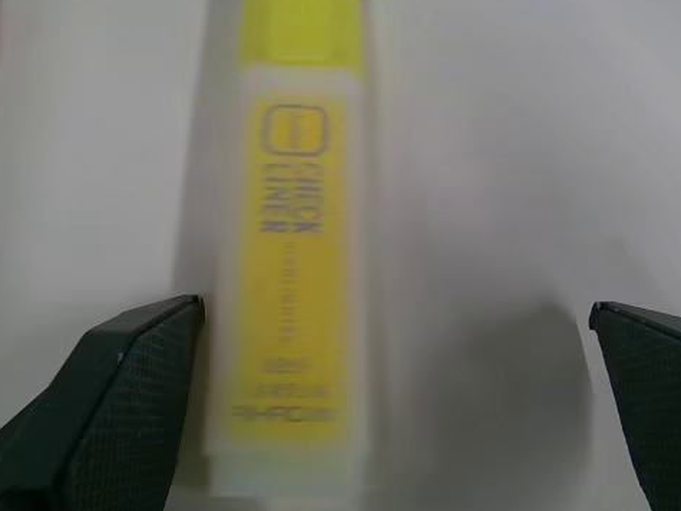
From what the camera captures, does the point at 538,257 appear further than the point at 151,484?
Yes

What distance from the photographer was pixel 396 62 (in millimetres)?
126

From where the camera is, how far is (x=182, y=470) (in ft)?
0.31

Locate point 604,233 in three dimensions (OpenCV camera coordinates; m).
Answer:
(0.053, -0.005, 0.114)

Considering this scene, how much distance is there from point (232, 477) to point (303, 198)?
4.5cm

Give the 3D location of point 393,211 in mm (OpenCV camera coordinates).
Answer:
(11, -9, 113)

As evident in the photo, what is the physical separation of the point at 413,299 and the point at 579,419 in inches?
1.43

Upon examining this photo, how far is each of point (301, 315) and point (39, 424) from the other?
39 millimetres

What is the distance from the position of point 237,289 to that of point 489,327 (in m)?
0.05

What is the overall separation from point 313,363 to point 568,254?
58 millimetres

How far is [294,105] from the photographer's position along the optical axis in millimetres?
101

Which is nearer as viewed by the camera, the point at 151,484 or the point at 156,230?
the point at 151,484

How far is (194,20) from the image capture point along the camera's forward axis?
0.414 ft

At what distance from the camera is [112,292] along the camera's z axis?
10.4 centimetres

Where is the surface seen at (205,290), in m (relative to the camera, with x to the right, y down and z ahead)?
(-0.025, 0.007, 0.106)

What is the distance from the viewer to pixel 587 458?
9.6 centimetres

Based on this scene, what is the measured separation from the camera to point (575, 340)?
0.346 ft

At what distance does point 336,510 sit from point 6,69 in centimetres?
10.9

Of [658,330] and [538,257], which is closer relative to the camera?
[658,330]

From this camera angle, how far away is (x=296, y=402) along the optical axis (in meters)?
0.08

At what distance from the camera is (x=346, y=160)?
0.10 metres
